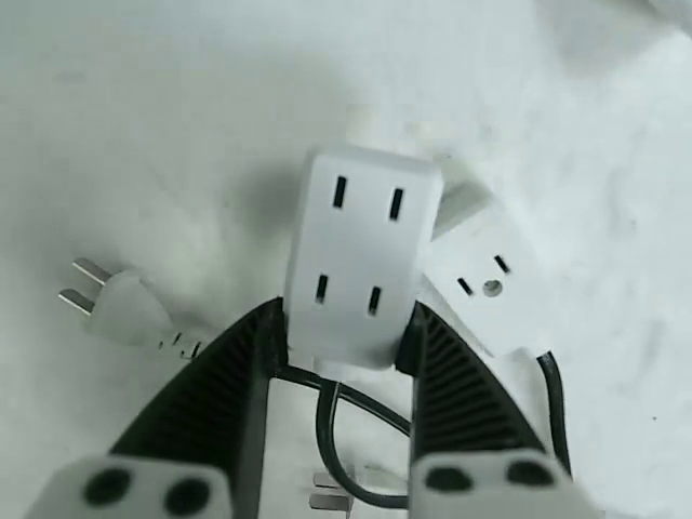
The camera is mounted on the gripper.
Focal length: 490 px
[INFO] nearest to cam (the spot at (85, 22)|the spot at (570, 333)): the spot at (85, 22)
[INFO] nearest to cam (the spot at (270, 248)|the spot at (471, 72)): the spot at (471, 72)
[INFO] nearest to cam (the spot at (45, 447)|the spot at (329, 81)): the spot at (329, 81)
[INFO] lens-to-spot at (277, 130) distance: 14.8 centimetres
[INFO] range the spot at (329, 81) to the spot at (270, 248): 5.6 centimetres
